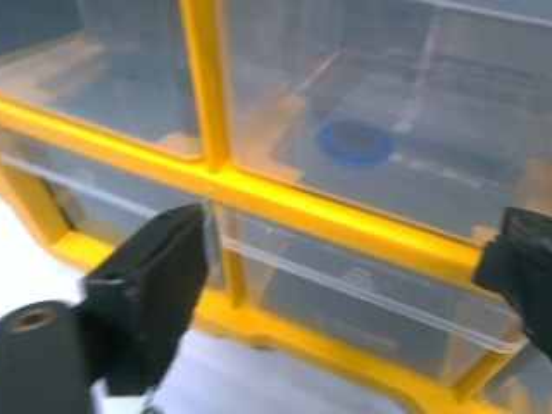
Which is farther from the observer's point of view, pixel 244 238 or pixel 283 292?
pixel 283 292

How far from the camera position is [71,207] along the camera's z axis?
0.220 metres

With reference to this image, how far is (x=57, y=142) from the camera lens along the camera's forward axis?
16.6 cm

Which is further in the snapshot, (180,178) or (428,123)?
(180,178)

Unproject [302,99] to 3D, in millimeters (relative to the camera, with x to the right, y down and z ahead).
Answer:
(8, -31, 106)

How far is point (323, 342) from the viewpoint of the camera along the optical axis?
18.9 centimetres

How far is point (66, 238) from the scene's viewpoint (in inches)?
9.38

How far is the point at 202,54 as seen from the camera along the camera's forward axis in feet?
0.355

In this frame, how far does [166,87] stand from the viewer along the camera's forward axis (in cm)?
12.5

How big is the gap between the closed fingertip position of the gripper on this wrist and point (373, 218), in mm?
16

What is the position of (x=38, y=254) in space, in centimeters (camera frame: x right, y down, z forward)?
(-15.6, 3.1, 26.2)

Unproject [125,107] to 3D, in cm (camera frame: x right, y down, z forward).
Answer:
(-5.4, -3.6, 14.0)

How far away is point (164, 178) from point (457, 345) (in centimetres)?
13.4

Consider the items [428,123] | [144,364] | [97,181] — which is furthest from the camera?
[97,181]

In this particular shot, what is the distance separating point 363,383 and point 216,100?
0.154 m

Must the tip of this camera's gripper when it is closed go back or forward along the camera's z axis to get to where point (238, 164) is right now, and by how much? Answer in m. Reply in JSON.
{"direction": "forward", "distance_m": 0.023}

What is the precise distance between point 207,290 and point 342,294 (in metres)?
0.085

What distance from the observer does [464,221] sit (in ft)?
0.349

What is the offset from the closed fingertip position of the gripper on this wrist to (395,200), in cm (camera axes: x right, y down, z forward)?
(1.7, -0.8, 0.2)

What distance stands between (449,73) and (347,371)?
0.152 metres

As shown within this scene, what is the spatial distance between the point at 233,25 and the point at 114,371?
0.086 meters

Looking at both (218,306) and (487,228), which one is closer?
(487,228)

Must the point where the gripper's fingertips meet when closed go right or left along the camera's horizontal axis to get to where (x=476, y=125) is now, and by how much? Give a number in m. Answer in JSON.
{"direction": "right", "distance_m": 0.031}

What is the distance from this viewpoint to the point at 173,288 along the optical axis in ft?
0.257

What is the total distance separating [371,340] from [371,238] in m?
0.076

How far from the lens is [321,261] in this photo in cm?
13.4

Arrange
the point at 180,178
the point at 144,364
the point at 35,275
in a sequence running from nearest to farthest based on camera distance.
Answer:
the point at 144,364
the point at 180,178
the point at 35,275
